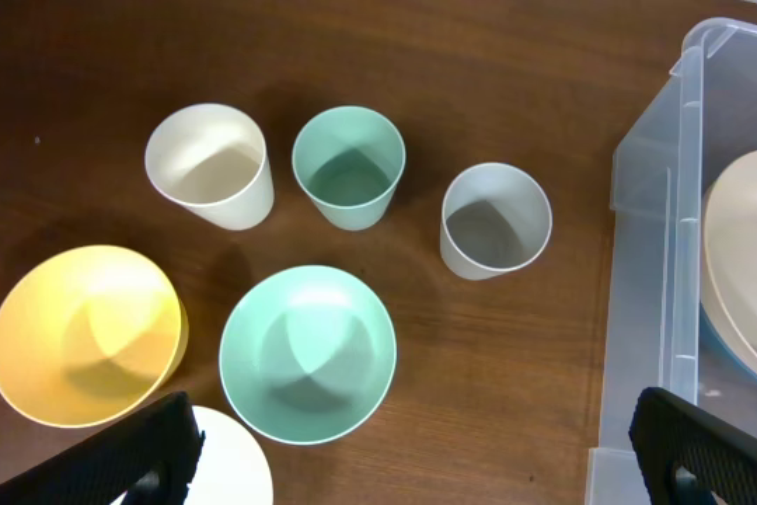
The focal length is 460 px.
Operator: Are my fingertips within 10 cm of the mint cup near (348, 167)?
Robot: No
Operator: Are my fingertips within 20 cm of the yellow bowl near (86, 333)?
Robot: No
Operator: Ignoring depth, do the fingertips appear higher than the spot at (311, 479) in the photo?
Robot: Yes
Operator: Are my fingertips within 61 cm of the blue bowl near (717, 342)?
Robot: Yes
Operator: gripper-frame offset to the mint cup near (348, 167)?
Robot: Left 6.2 cm, then down 3.3 cm, then forward 30.8 cm
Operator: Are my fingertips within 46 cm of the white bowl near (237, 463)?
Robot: Yes
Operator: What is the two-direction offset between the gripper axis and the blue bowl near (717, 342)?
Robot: Right 22.2 cm, then down 13.7 cm
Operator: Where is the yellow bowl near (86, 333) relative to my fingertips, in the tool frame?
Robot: Left 25.4 cm, then down 13.3 cm, then forward 20.9 cm
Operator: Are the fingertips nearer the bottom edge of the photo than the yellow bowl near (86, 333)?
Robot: Yes
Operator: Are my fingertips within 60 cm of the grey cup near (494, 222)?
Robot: Yes
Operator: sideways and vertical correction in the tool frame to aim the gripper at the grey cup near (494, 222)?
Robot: Right 6.2 cm, then down 7.3 cm
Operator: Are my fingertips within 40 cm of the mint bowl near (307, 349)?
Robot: Yes
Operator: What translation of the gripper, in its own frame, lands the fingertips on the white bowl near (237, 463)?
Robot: Left 12.7 cm, then down 19.8 cm, then forward 14.8 cm
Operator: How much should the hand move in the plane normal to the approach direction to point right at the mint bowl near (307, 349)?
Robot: Left 8.8 cm, then down 15.1 cm
